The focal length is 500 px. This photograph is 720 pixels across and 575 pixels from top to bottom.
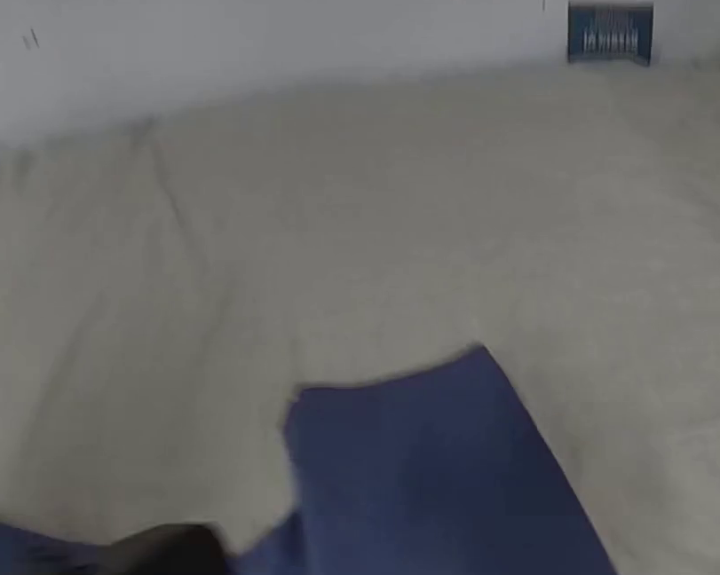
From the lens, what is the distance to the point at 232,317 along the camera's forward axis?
43.2 cm

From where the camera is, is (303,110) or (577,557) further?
(303,110)

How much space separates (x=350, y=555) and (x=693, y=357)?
26.0cm

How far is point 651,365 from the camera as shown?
29.8 centimetres

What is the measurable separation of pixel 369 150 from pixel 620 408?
0.454 m

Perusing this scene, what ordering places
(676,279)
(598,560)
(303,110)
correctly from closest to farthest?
(598,560), (676,279), (303,110)

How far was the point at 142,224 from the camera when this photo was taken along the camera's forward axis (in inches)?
23.47

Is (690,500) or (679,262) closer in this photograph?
(690,500)

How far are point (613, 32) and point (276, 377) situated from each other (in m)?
0.894

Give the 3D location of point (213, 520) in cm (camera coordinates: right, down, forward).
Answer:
(-9.9, 14.3, 29.5)

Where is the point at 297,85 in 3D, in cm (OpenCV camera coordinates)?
(-13.7, -39.4, 95.7)

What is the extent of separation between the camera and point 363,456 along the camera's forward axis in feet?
0.976

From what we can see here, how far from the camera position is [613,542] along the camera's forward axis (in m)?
0.224

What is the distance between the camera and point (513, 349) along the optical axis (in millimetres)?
340

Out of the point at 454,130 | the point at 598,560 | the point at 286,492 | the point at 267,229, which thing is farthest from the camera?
the point at 454,130

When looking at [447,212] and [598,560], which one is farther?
[447,212]

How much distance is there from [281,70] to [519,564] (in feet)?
3.208

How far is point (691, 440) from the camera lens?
0.250 metres

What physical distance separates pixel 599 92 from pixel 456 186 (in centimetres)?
34.9

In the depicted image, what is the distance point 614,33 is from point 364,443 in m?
0.916

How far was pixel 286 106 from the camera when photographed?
82.0 cm

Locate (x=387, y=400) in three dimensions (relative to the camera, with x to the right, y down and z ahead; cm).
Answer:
(1.6, 7.3, 32.4)

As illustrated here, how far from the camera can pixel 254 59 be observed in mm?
962
